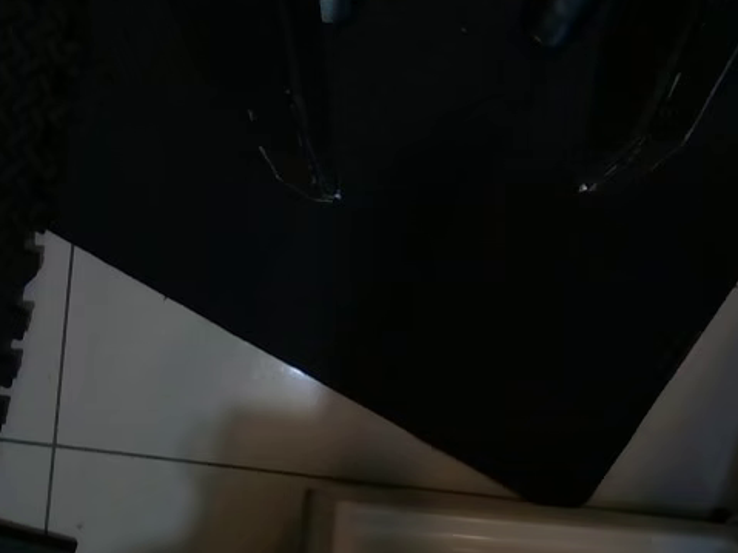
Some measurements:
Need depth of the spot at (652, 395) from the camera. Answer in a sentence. The camera sees the spot at (652, 395) at a depth of 691 mm.
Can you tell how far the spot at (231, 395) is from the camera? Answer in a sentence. The image puts the spot at (231, 395) at a depth of 667 mm.
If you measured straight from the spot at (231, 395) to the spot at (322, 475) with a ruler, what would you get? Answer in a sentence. The spot at (231, 395) and the spot at (322, 475) are 136 mm apart.
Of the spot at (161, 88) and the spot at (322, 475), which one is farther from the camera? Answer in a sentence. Of the spot at (322, 475) and the spot at (161, 88), the more distant from the viewpoint is the spot at (322, 475).
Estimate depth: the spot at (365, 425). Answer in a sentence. From where the picture was taken, the spot at (365, 425) is about 683 mm away.
